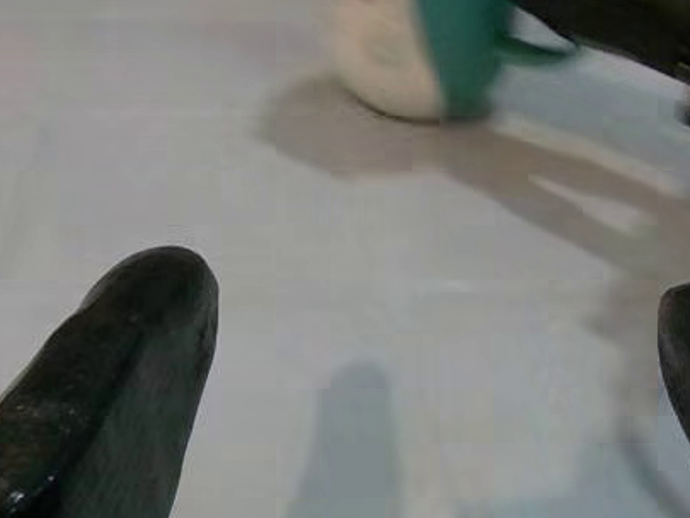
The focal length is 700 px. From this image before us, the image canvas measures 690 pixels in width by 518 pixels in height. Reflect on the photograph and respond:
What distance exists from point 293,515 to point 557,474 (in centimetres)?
5.7

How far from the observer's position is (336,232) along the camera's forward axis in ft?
0.70

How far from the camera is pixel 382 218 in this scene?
0.717 ft

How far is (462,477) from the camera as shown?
0.15 m

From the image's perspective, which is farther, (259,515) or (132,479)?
(259,515)

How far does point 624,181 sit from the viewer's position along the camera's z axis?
236 millimetres

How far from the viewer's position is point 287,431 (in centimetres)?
15.5

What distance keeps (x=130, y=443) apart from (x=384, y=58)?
0.20m

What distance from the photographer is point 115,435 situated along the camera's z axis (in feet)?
0.22

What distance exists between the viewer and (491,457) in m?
0.15

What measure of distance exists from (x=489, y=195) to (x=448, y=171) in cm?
1.9

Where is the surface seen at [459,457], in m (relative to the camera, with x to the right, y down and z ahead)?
(0.025, 0.043, 0.150)

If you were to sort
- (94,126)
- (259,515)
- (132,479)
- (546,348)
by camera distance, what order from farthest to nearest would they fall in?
(94,126), (546,348), (259,515), (132,479)

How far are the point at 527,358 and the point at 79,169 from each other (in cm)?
16.1

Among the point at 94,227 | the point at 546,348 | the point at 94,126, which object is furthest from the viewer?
the point at 94,126

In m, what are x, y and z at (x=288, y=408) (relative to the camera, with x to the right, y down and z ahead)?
(-0.013, 0.034, 0.160)

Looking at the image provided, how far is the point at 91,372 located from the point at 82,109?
22.8 centimetres

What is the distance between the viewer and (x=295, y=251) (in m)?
0.20

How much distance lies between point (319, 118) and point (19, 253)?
118 mm

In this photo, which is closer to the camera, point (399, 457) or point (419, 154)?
point (399, 457)

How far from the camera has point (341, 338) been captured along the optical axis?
0.18m

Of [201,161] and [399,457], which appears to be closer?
[399,457]

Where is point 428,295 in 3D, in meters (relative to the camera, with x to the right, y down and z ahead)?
(0.023, 0.010, 0.191)
